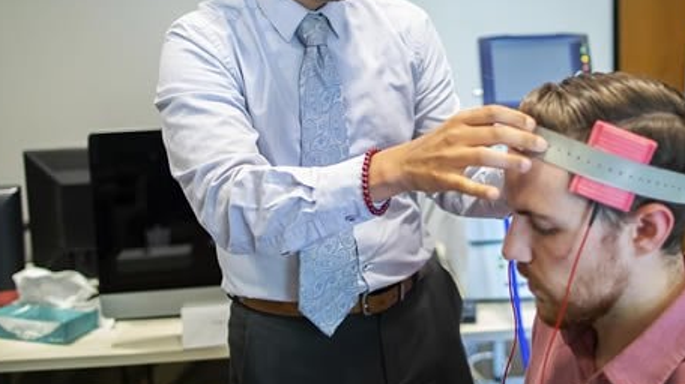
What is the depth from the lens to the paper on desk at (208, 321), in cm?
197.3
